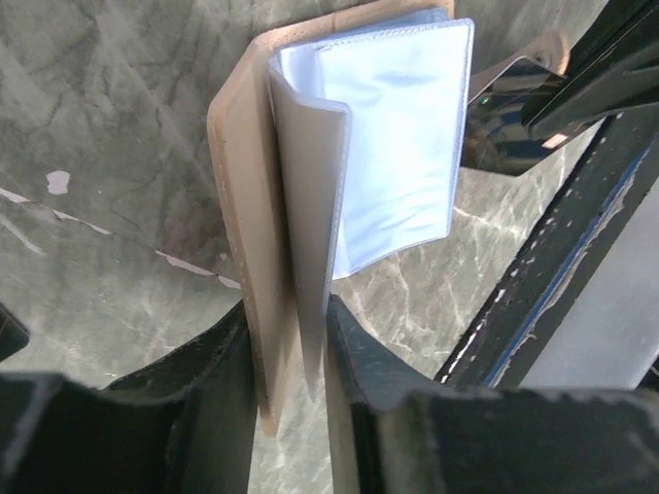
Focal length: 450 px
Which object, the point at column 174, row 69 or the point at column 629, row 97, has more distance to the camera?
The point at column 629, row 97, by depth.
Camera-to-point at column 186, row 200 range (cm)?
14.9 cm from the camera.
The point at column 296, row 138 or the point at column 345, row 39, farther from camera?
The point at column 345, row 39, it's more distant.
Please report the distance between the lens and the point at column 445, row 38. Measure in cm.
It's 15.2 cm away.
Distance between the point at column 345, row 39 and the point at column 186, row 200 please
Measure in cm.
Approximately 7.4 cm.
